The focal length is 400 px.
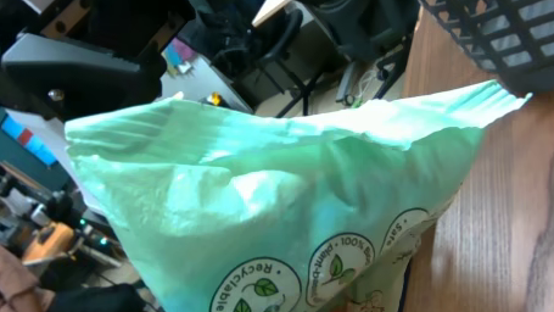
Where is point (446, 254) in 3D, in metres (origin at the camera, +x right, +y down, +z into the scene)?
(0.148, 0.086, 0.351)

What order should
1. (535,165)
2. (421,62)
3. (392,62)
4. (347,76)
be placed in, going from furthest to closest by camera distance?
(347,76), (392,62), (421,62), (535,165)

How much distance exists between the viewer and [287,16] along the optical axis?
230.6 centimetres

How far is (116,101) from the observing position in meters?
0.181

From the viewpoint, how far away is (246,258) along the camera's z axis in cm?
6.3

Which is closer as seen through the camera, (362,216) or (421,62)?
(362,216)

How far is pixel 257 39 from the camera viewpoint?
228.9 centimetres

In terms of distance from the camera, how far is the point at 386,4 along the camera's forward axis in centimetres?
164.3

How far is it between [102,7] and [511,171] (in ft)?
1.159

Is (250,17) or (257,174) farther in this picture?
(250,17)

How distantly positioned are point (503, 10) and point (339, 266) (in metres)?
0.349

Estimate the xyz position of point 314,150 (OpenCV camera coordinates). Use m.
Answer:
(0.007, -0.001, 0.076)

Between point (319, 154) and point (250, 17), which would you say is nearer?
point (319, 154)

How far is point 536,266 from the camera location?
29.5cm

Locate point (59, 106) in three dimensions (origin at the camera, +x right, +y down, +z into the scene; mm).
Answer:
(-110, -25, 193)

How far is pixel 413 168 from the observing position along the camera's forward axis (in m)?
0.079

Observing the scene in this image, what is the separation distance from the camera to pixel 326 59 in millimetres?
2479

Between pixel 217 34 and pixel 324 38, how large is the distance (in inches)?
24.97

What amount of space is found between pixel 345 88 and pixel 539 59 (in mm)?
1776

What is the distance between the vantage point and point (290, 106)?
8.615ft

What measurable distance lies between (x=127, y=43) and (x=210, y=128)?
194 mm

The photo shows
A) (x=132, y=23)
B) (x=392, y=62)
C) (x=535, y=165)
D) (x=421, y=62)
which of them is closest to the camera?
(x=132, y=23)

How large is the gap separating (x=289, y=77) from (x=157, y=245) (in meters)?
2.490
